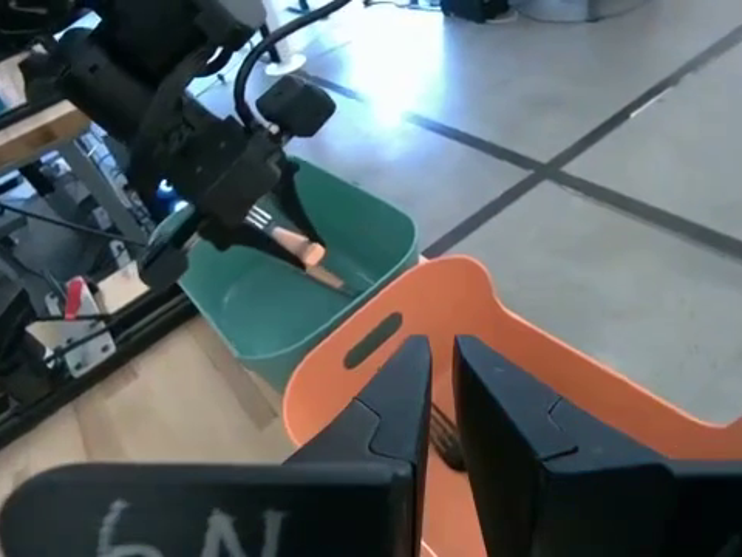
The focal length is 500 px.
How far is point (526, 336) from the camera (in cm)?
38.5
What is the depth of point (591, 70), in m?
2.489
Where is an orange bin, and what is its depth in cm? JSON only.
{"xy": [441, 300], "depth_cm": 40.3}
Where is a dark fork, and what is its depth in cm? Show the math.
Location: (444, 435)
Opposite edges: (438, 409), (451, 470)
Apparent size = √((451 - 438)² + (470 - 409)²) = 62 px
True size ≈ 4.8 cm
Depth = focal length · true size / apparent size = 500 · 4.8 / 62 = 38.7 cm
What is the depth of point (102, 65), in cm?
29.0
